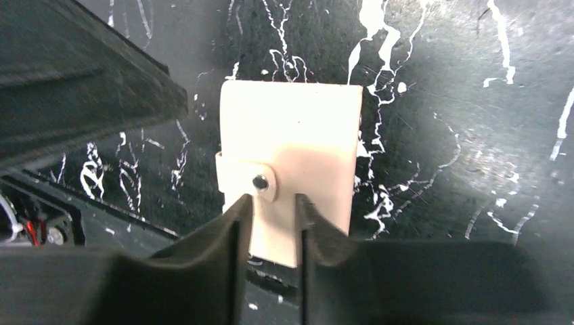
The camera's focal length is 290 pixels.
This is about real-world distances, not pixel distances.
### The spot at pixel x=168, y=189 from the spot at pixel x=280, y=124, distance?
Approximately 11.8 centimetres

### The spot at pixel x=74, y=187 is how far from the spot at pixel x=125, y=240?
Approximately 6.7 centimetres

### Which is more close to camera, the spot at pixel x=216, y=34 or the spot at pixel x=125, y=240?
The spot at pixel x=216, y=34

### Estimate, in the real 3D scene, the distance from the spot at pixel x=216, y=34 to the spot at pixel x=160, y=104.
Approximately 7.4 centimetres

